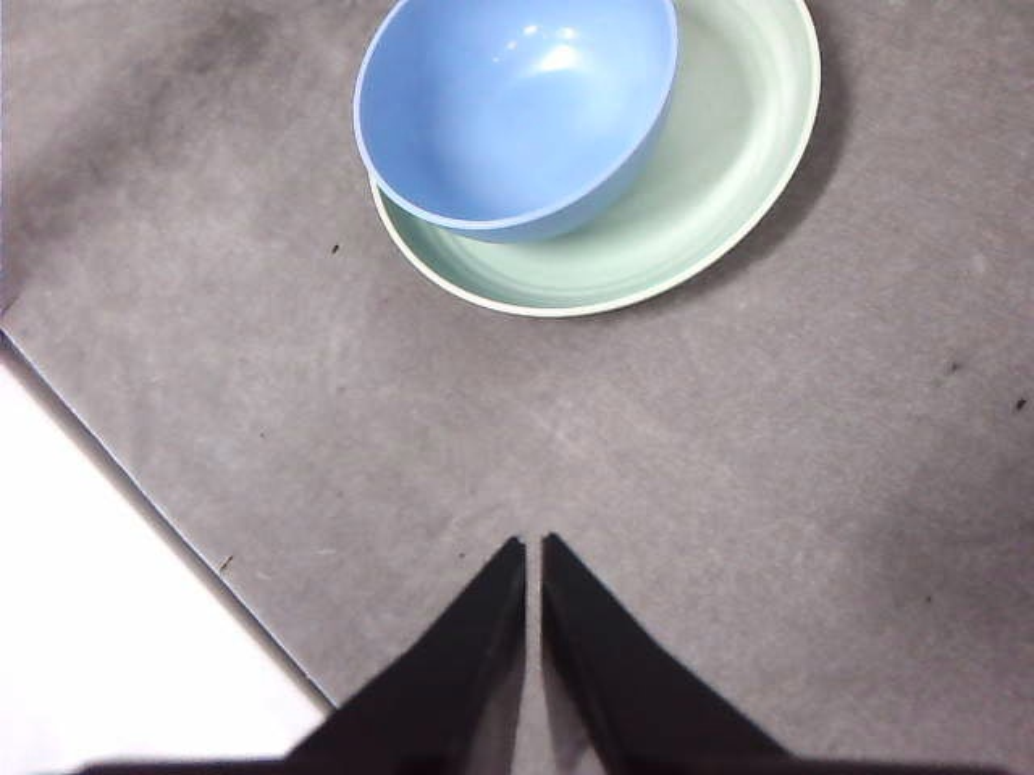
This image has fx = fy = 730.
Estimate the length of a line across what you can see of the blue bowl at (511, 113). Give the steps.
Actual span ~ 12.9 cm
Opposite edges: (354, 121), (661, 121)
Span in the image = 661 - 354 = 307 px
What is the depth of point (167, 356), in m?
0.380
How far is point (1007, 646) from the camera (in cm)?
24.4
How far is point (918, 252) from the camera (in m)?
0.287
